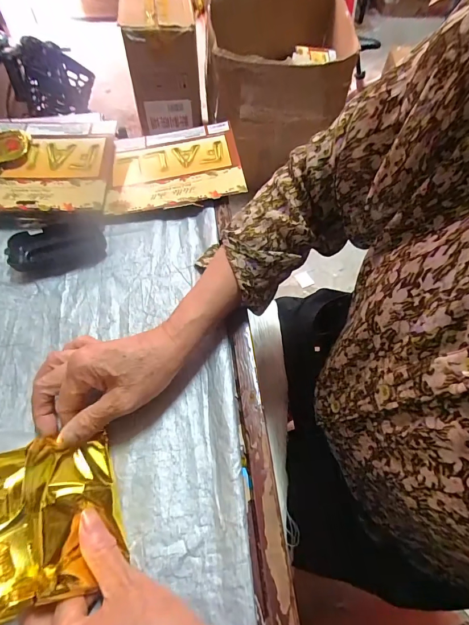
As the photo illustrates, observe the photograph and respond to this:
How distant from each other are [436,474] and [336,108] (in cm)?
138.6

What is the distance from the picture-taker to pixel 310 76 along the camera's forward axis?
114.8 centimetres

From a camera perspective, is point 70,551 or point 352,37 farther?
point 352,37

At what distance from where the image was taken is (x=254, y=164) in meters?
1.347

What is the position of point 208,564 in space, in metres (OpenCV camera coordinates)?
(-0.021, 0.201, 0.276)

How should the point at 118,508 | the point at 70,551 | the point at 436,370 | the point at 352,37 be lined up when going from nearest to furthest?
1. the point at 436,370
2. the point at 70,551
3. the point at 118,508
4. the point at 352,37

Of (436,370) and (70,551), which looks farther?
(70,551)

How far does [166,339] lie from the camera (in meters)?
0.307

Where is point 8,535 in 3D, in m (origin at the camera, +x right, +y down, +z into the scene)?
(-0.163, 0.160, 0.249)

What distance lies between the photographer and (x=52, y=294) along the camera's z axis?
16.06 inches

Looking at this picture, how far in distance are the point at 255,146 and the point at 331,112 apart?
0.981ft

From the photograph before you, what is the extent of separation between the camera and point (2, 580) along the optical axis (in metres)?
0.233

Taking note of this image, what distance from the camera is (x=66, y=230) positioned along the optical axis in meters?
0.438

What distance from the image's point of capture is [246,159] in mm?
1332

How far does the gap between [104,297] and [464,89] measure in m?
0.370

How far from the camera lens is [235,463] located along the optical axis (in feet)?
1.008

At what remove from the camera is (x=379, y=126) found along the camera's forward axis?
0.267m

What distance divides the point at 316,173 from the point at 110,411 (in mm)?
280

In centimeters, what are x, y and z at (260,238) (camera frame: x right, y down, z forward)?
(2.5, -7.1, 33.1)

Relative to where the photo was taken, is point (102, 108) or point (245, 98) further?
point (102, 108)

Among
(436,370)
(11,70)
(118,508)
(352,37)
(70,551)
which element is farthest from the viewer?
(352,37)

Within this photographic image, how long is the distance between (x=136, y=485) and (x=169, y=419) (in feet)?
0.203

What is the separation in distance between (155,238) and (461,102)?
345mm
